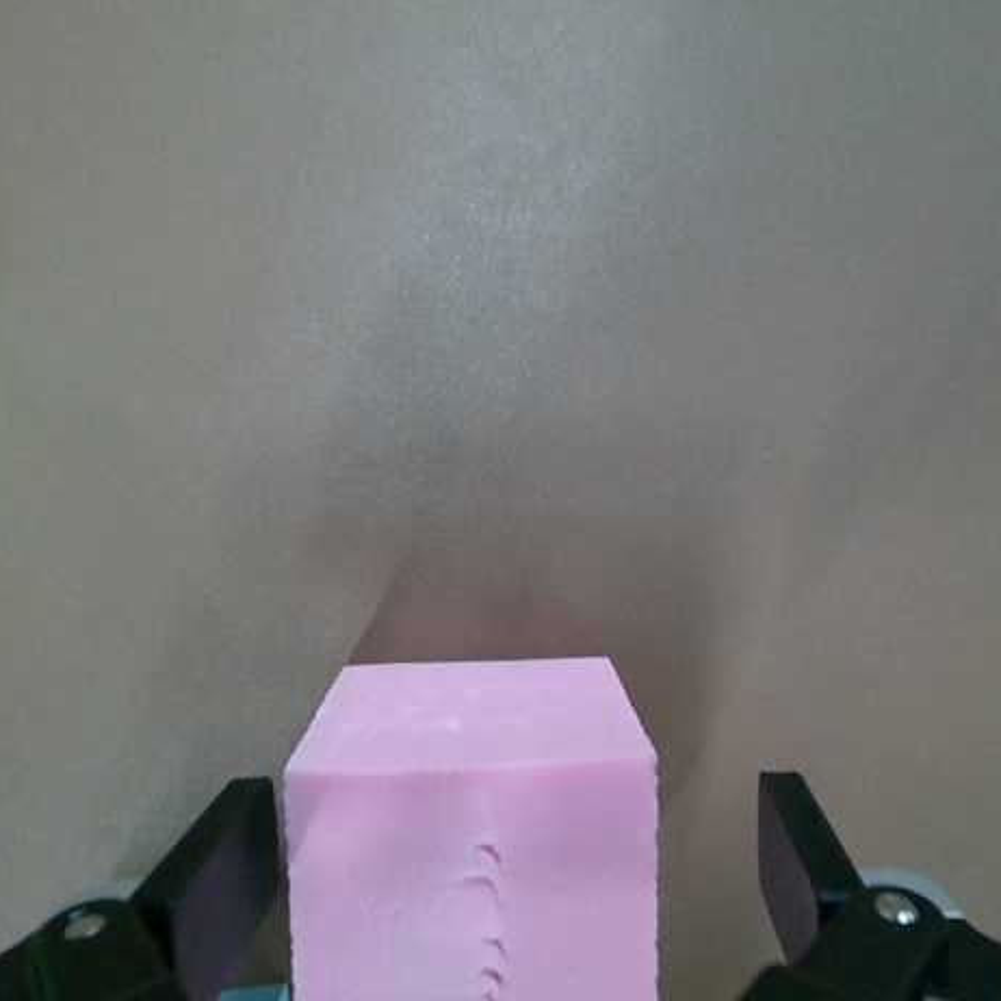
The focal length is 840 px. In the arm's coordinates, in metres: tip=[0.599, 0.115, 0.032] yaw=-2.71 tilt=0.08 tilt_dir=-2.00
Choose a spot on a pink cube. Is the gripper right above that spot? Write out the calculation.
Pink cube: at (471, 839)
Going straight down, the gripper lands at: (517, 789)
Offset right in the image ≈ -0.007 m
Offset up in the image ≈ 0.001 m
Image right, in the arm's axes = (cos(yaw), sin(yaw)) = (cos(-2.71), sin(-2.71)) = (-0.908, -0.418)
Image up, in the arm's axes = (-sin(yaw), cos(yaw)) = (0.418, -0.908)
Move = offset right · image right + offset up · image up = -0.007 · (-0.908, -0.418) + 0.001 · (0.418, -0.908) = (0.007, 0.002) m
Target = tip + move = (0.599, 0.115) + (0.007, 0.002) = (0.606, 0.117) m
Distance to move = √(0.007² + 0.002²) = 0.007 m
Lined up (within 0.02 m)? 0.007 < 0.02, so yes
